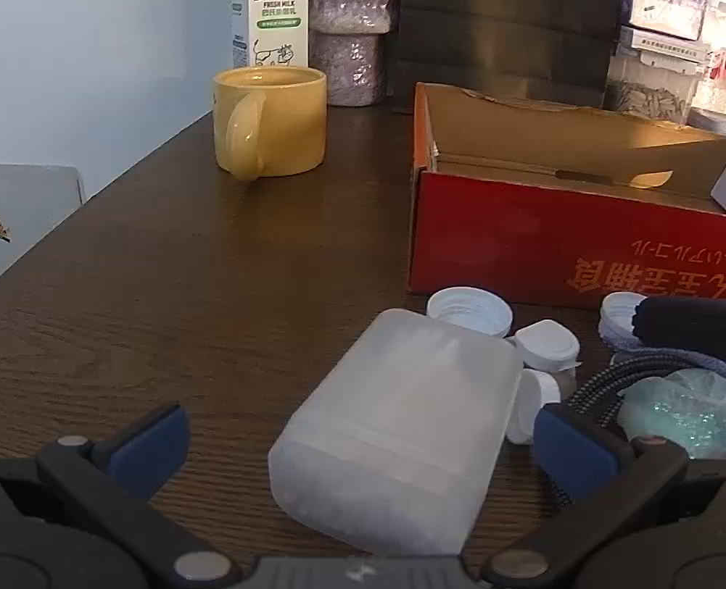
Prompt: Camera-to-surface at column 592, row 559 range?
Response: 2 inches.

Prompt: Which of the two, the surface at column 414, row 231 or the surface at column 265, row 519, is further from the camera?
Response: The surface at column 414, row 231.

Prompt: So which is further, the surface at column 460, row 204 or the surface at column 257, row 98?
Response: The surface at column 257, row 98.

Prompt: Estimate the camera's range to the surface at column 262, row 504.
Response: 7 inches.

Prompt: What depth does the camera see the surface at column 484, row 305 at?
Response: 10 inches.

